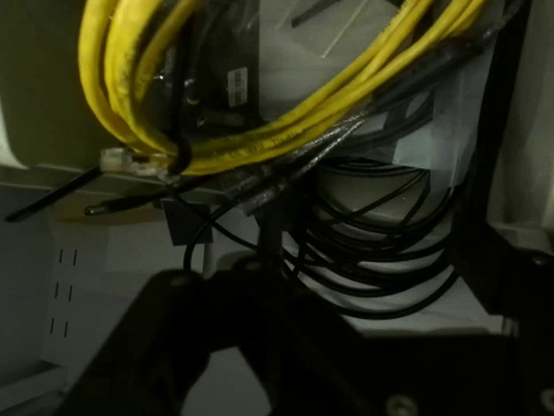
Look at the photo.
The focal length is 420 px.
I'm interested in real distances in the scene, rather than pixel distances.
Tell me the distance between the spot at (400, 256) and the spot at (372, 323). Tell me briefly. Roughly 0.063 m in a straight line.
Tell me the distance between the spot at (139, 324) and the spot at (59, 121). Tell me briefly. Roughly 0.116 m in a straight line.
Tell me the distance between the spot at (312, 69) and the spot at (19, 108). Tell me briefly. Roughly 0.142 m in a straight line.
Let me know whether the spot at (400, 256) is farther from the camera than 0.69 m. No.
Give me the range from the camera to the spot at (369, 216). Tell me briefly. Looks like 0.289 m.
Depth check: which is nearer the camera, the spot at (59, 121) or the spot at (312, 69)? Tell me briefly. The spot at (59, 121) is the nearer one.
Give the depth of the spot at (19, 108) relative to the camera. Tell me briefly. The camera is 0.164 m from the spot at (19, 108).
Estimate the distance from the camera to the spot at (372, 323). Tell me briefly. 0.314 m, roughly.
